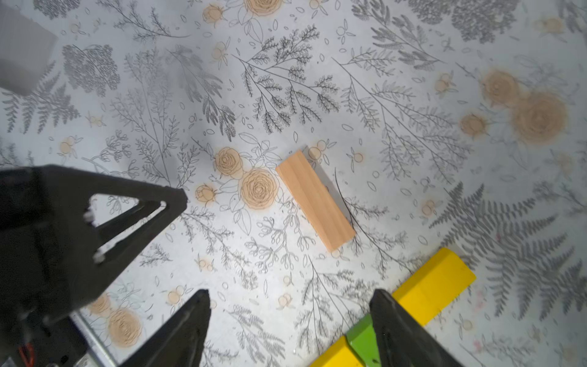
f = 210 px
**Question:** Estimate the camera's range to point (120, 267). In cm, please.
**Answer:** about 11.4 cm

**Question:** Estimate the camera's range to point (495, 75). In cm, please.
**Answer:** about 18.9 cm

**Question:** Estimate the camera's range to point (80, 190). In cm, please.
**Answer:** about 9.9 cm

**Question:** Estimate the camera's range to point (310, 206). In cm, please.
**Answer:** about 19.0 cm

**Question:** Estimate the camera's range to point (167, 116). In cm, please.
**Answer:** about 21.4 cm

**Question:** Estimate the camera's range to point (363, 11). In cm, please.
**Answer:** about 19.8 cm

